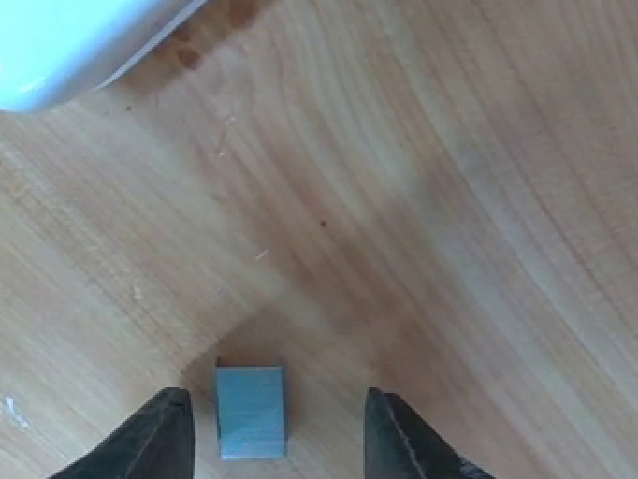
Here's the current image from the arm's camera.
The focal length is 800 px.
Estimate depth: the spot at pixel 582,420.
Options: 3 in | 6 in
6 in
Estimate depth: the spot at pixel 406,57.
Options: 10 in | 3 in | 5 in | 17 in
5 in
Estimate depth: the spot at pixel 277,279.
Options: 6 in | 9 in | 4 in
6 in
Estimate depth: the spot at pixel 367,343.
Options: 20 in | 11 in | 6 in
6 in
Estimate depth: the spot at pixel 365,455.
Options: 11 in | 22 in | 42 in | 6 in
6 in
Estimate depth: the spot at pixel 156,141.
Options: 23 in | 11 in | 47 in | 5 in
5 in
